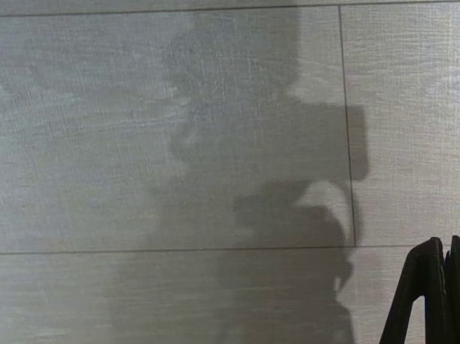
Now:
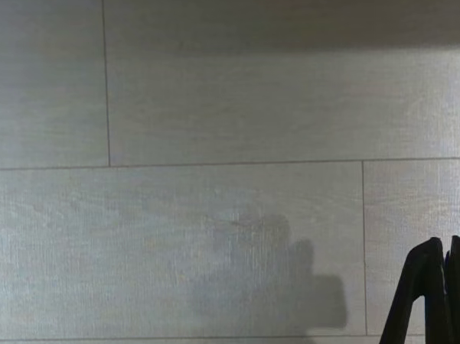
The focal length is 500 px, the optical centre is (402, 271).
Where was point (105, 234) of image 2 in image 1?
out of view
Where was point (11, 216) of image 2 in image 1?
out of view
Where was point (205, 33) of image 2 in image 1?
out of view
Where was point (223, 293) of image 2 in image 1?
[169, 197]
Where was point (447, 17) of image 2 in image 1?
out of view
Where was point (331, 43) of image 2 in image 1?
out of view
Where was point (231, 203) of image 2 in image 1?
[158, 73]
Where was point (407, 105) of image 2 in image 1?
out of view
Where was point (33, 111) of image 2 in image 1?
out of view
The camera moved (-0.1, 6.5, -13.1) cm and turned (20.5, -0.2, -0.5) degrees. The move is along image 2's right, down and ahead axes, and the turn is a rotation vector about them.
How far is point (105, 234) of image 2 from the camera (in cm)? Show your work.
In image 1: out of view, so can't triangulate
Depth by eye ≈ 56.5 cm
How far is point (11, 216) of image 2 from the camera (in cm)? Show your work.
In image 1: out of view, so can't triangulate
Depth by eye ≈ 56.8 cm
